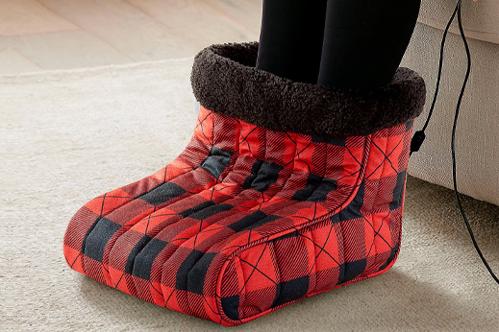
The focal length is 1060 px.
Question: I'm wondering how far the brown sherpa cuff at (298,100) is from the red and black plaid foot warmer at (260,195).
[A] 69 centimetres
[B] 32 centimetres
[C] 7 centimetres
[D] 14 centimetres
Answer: D

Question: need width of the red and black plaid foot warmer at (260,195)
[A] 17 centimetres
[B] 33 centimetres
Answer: B

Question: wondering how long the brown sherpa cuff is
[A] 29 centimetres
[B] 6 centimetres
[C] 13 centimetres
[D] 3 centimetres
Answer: A

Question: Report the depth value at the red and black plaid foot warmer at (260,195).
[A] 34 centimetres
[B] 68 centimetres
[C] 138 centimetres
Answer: C

